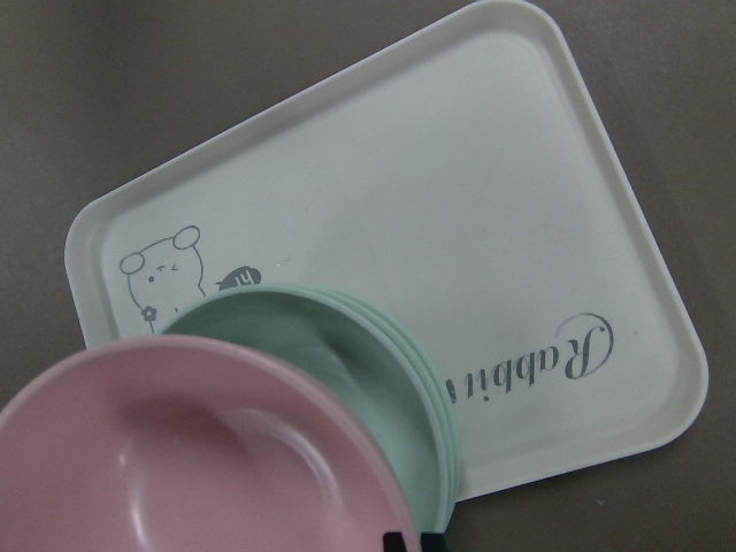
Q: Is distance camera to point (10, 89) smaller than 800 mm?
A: yes
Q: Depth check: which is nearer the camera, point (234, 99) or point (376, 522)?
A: point (376, 522)
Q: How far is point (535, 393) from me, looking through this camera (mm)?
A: 252 mm
